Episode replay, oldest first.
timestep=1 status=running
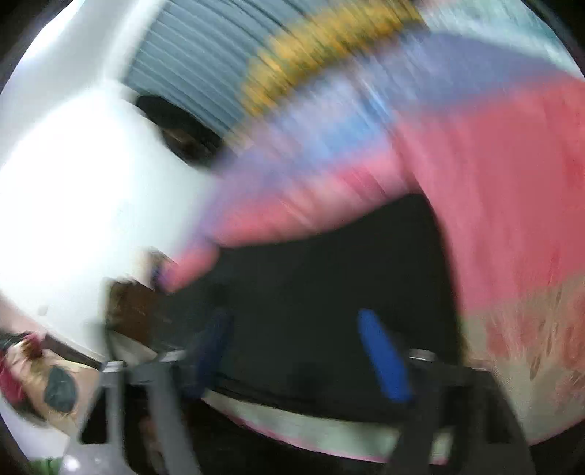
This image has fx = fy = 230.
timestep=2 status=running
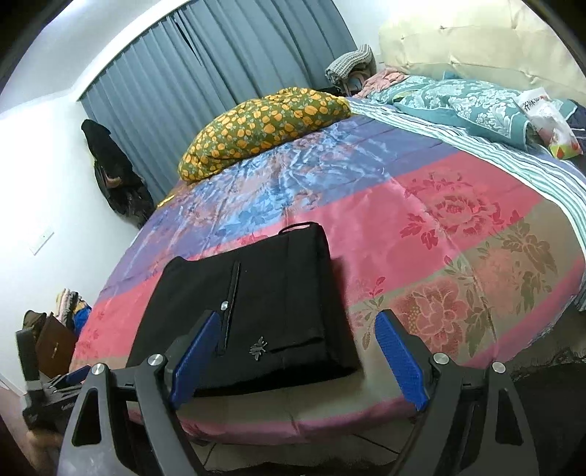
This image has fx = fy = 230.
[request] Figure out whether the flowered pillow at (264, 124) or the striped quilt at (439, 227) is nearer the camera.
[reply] The striped quilt sits closer.
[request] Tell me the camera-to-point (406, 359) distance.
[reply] Close to 7.3 centimeters.
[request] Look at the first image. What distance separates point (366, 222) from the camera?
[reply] 21.0 centimeters, roughly.
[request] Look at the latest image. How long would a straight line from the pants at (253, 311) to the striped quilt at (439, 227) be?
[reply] Just about 25.2 centimeters.
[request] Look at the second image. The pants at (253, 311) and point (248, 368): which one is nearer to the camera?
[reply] point (248, 368)
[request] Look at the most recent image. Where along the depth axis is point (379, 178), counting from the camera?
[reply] 41.7 centimeters, roughly.
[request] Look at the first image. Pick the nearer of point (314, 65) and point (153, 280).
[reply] It looks like point (314, 65) is nearer.
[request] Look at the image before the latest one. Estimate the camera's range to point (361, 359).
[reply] It's about 14.3 centimeters away.
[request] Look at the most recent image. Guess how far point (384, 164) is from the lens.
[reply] Estimated at 46.0 centimeters.
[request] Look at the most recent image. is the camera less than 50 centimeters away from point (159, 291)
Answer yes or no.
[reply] yes
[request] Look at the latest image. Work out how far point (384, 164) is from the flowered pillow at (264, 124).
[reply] Around 68.6 centimeters, point to point.
